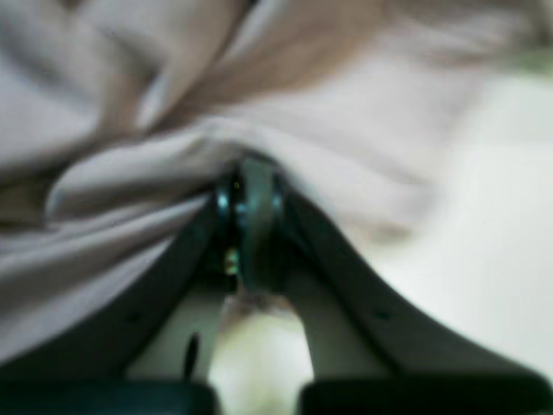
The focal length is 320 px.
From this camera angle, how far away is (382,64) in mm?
145

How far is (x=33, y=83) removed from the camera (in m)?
0.109

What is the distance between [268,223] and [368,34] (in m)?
0.104

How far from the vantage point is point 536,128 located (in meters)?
0.165

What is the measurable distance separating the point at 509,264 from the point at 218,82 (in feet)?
0.547

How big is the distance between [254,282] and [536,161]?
6.36 inches

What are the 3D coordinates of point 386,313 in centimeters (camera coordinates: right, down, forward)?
(2.1, 2.0, 6.0)

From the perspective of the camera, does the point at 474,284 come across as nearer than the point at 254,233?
No

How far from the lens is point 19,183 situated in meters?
0.104

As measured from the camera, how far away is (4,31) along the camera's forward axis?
0.105 m

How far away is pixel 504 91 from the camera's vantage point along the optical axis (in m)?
0.161

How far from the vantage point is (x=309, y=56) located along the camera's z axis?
136 millimetres

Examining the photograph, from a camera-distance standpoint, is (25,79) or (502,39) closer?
(25,79)

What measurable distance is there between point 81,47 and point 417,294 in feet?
0.571

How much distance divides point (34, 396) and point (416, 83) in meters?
0.167

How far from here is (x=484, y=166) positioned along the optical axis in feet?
0.522

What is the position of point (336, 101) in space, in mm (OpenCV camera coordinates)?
(27, -47, 142)

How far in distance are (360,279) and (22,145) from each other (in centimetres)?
11.7

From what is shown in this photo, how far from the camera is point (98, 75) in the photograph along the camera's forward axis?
0.112 meters

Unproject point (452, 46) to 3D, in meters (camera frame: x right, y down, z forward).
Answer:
(0.082, -0.076, 0.151)
